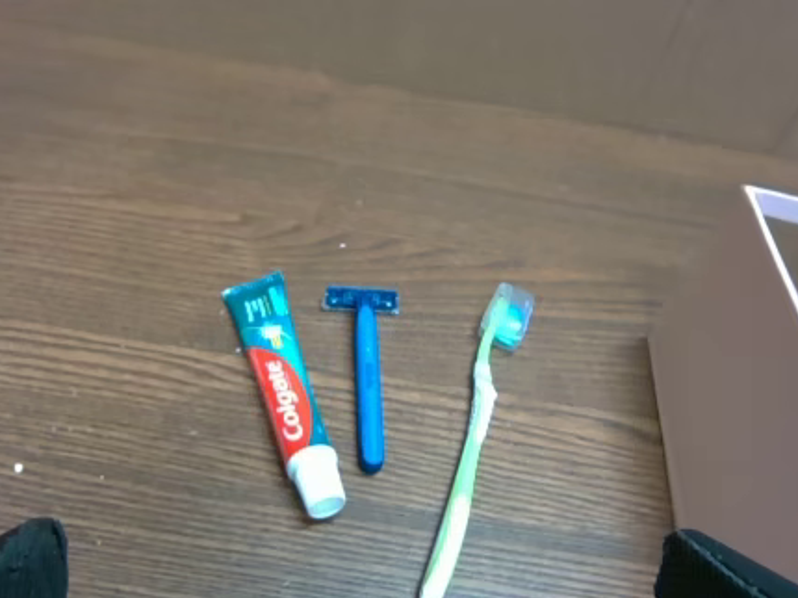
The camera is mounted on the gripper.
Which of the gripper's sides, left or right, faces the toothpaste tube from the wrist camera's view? left
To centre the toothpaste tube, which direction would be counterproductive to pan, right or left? right
